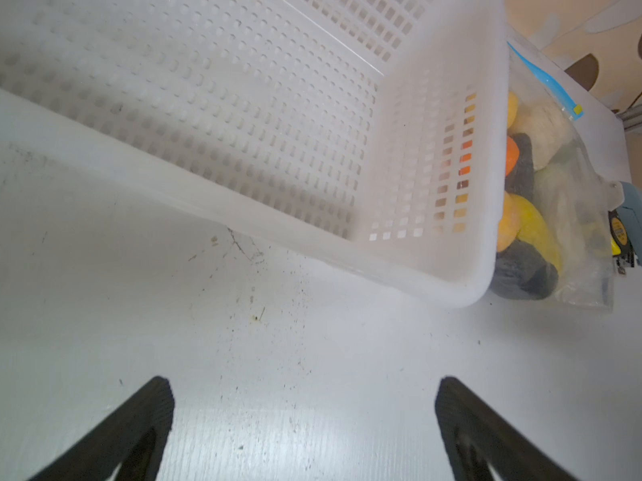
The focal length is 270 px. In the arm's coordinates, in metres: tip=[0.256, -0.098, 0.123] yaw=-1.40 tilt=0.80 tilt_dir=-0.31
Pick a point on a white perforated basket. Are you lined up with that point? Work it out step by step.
White perforated basket: pixel (310, 121)
Where the gripper would land if lowered straight down: (233, 350)
Error right in the picture: about 0.056 m
Error up in the picture: about 0.182 m
Picture right, in the arm's axes = (cos(yaw), sin(yaw)) = (cos(-1.40), sin(-1.40)) = (0.170, -0.985)
Picture up, in the arm's axes = (-sin(yaw), cos(yaw)) = (0.985, 0.170)
Move = error right * picture right + error up * picture up = 0.056 * (0.170, -0.985) + 0.182 * (0.985, 0.170) = (0.189, -0.024) m
Goal = tip + move = (0.256, -0.098) + (0.189, -0.024) = (0.445, -0.122) m
Length of the move = sqrt(0.189^2 + (-0.024)^2) = 0.191 m
Lined up (within 0.02 m)? 0.191 >= 0.02, so no
